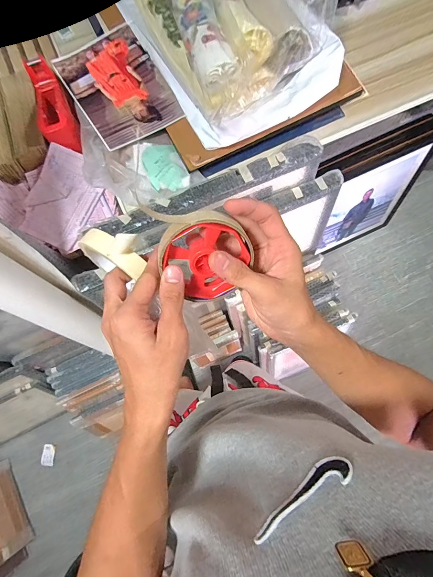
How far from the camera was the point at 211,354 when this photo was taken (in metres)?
1.28

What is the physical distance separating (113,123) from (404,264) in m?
1.39

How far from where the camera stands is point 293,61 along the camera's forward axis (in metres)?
0.57

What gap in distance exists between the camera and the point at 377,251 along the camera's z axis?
145.6 cm

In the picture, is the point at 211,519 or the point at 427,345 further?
the point at 427,345

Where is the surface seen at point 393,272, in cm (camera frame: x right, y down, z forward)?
(83.6, -7.8, 144.9)

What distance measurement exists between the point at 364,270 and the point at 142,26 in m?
1.26

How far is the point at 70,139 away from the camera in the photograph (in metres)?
0.66

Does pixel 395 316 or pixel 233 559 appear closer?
pixel 233 559

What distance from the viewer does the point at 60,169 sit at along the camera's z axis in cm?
69.3

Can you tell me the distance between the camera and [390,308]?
4.674ft

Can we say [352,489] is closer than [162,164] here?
Yes

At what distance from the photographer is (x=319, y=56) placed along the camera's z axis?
59.5 centimetres

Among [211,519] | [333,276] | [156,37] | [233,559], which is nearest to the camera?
[233,559]

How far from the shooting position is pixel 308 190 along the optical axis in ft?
2.40

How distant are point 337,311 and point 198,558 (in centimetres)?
94.3

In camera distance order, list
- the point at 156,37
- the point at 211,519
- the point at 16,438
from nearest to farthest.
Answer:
1. the point at 211,519
2. the point at 156,37
3. the point at 16,438

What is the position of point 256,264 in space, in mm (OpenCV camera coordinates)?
(38, -23, 290)

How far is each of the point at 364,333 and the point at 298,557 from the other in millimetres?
1348

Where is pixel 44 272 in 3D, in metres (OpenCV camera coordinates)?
(-0.346, -0.033, 0.617)

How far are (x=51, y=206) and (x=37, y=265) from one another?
16.7 centimetres

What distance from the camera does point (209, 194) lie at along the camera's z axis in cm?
64.7

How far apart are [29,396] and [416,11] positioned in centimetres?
180.8
